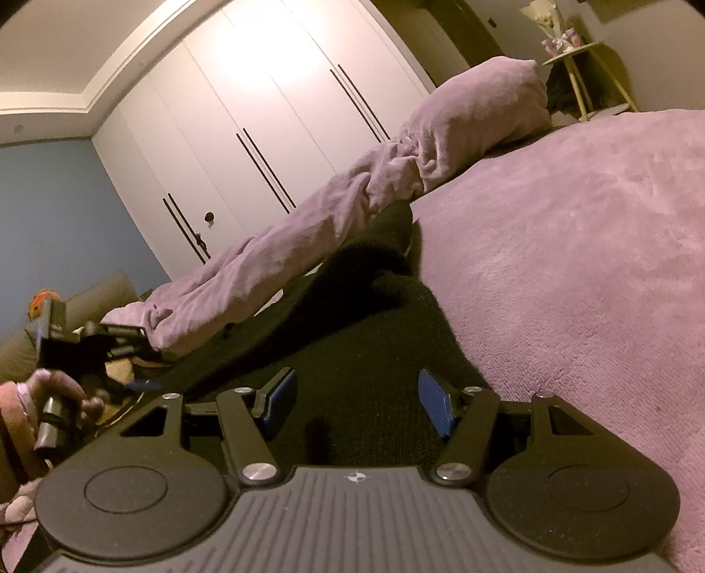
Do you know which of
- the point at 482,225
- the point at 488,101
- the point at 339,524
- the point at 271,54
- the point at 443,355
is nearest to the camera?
the point at 339,524

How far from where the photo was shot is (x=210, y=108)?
76.45 inches

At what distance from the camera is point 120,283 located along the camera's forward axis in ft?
5.46

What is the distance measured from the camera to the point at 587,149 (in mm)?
282

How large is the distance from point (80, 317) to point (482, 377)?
188.8 centimetres

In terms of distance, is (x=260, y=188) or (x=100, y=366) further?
(x=260, y=188)

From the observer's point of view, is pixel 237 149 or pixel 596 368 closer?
pixel 596 368

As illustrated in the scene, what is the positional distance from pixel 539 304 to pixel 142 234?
294.3cm

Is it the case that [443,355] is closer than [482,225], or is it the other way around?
[443,355]

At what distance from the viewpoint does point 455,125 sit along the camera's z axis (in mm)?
528

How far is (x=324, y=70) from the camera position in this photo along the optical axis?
1.83 meters

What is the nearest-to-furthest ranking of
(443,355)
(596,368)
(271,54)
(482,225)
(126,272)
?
(596,368) < (443,355) < (482,225) < (271,54) < (126,272)

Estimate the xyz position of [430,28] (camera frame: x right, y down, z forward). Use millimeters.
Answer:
(881, -3211, 2858)

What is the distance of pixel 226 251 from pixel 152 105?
6.489 ft

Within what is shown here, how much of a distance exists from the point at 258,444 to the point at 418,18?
174.13 inches

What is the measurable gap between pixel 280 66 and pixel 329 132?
2.064 feet

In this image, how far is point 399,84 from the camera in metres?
1.85

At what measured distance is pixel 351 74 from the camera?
184.0cm

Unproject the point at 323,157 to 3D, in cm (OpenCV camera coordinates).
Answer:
(-22.2, -95.7, 207.3)

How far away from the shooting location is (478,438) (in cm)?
6.7

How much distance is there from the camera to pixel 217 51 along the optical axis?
1753 millimetres

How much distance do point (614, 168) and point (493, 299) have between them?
0.633 ft

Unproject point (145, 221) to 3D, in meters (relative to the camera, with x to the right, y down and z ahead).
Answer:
(-1.760, -0.648, 2.278)
